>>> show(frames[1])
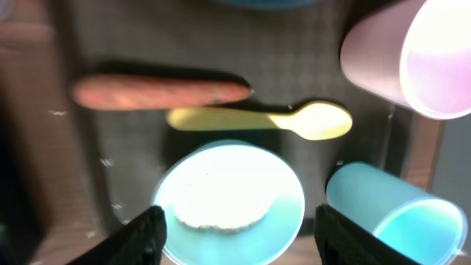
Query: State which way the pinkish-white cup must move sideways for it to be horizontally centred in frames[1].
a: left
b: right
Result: a: left
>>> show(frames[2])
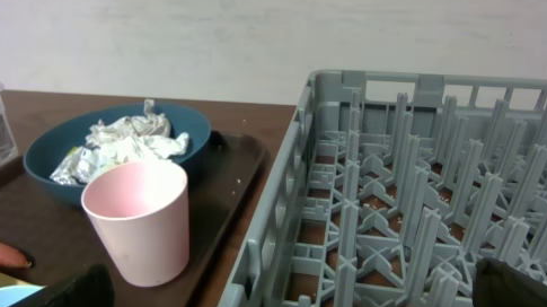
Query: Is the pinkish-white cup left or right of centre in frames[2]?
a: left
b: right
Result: a: left
